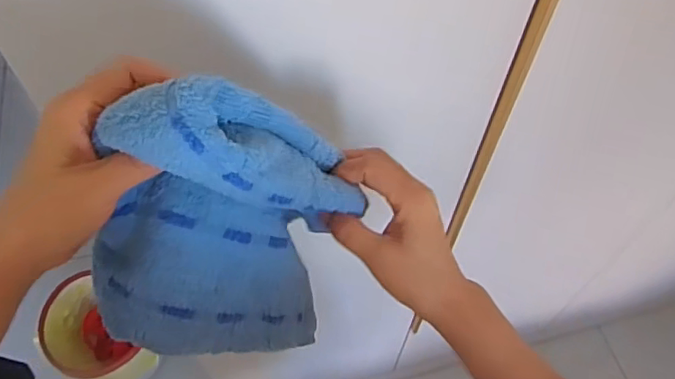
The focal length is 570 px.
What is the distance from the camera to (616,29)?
1.117 m

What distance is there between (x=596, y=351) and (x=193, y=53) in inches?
55.77

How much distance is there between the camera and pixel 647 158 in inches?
46.07

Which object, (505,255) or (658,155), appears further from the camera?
(505,255)

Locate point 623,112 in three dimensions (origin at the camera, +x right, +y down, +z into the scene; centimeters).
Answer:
(58.6, -15.8, 117.1)

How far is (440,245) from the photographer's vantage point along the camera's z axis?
1.241ft

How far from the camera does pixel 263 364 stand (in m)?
1.345

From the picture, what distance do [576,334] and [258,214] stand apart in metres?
1.399

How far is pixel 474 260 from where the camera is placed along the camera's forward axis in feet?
5.094

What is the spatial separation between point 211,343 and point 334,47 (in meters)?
0.263

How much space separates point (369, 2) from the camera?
0.469m

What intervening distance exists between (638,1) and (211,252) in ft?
3.504

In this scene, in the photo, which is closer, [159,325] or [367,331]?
[159,325]

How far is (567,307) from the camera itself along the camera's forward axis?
53.96 inches

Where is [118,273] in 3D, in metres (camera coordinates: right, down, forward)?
(-0.126, 0.048, 0.329)

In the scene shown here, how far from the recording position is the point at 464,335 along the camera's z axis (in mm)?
380

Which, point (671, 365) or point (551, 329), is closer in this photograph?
point (551, 329)

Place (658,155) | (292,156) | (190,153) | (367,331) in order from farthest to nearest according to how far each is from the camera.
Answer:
(367,331), (658,155), (292,156), (190,153)

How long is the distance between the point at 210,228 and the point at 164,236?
2.5 cm

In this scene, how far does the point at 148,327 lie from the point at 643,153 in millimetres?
1132

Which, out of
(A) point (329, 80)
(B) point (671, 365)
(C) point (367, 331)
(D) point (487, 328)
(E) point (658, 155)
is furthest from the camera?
(B) point (671, 365)

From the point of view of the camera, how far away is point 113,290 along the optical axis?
330 millimetres

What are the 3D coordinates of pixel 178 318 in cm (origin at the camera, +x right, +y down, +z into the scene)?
(-9.1, 7.4, 32.6)
